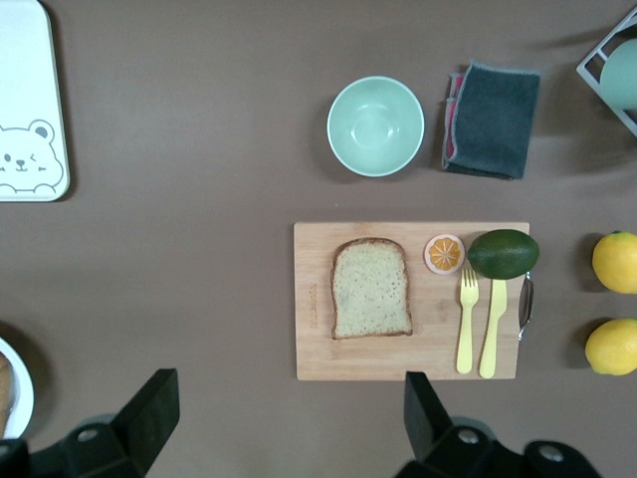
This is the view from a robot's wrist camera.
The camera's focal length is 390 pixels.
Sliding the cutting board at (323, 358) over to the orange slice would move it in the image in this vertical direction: up.
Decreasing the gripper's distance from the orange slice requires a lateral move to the right.
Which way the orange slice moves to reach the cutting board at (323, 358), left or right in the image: left.
